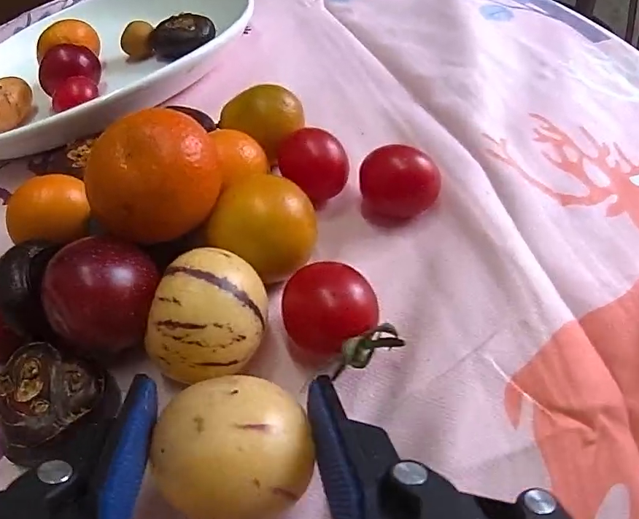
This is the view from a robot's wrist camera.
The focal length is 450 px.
<question>How much distance separates the camera from the pale yellow fruit at pixel x=234, y=451? Measure in inches.</question>
<answer>3.6</answer>
<question>Depth of the striped yellow fruit at pixel x=206, y=316 from the viewer? Measure in inches.</question>
<answer>4.4</answer>
<question>Which is further into the scene, the point at x=1, y=281 or the point at x=57, y=135?</question>
<answer>point at x=57, y=135</answer>
